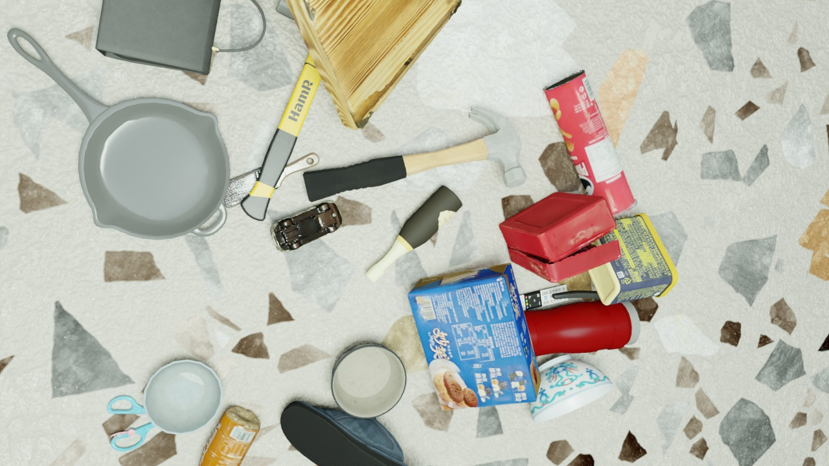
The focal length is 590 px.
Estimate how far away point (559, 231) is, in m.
0.869
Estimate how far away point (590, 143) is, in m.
0.921
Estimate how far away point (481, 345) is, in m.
0.883
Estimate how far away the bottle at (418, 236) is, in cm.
91.6
